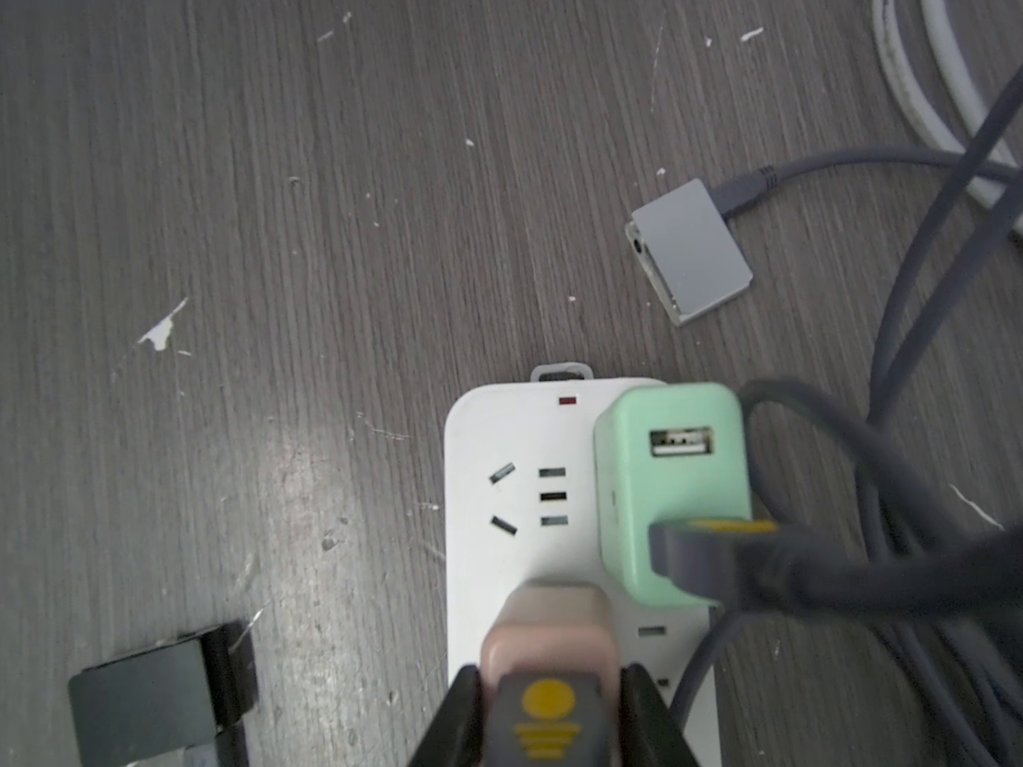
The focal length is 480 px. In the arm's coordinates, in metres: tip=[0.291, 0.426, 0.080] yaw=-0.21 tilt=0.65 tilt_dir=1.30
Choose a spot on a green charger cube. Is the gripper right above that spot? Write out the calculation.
Green charger cube: at (671, 430)
Spot straight below the gripper: (562, 687)
Offset right in the image ≈ 0.021 m
Offset up in the image ≈ 0.047 m
Image right, in the arm's axes = (cos(yaw), sin(yaw)) = (cos(-0.21), sin(-0.21)) = (0.978, -0.208)
Image up, in the arm's axes = (-sin(yaw), cos(yaw)) = (0.208, 0.978)
Move = offset right × image right + offset up × image up = 0.021 × (0.978, -0.208) + 0.047 × (0.208, 0.978) = (0.030, 0.042) m
Goal = tip + move = (0.291, 0.426) + (0.030, 0.042) = (0.321, 0.468) m
Length of the move = √(0.030² + 0.042²) = 0.052 m
Lined up (within 0.02 m)? 0.052 ≥ 0.02, so no
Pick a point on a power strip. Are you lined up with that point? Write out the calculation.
Power strip: at (520, 507)
Spot straight below the gripper: (562, 687)
Offset right in the image ≈ -0.010 m
Offset up in the image ≈ 0.034 m
Image right, in the arm's axes = (cos(yaw), sin(yaw)) = (cos(-0.21), sin(-0.21)) = (0.978, -0.208)
Image up, in the arm's axes = (-sin(yaw), cos(yaw)) = (0.208, 0.978)
Move = offset right × image right + offset up × image up = -0.010 × (0.978, -0.208) + 0.034 × (0.208, 0.978) = (-0.003, 0.035) m
Goal = tip + move = (0.291, 0.426) + (-0.003, 0.035) = (0.288, 0.461) m
Length of the move = √((-0.003)² + 0.035²) = 0.035 m
Lined up (within 0.02 m)? 0.035 ≥ 0.02, so no
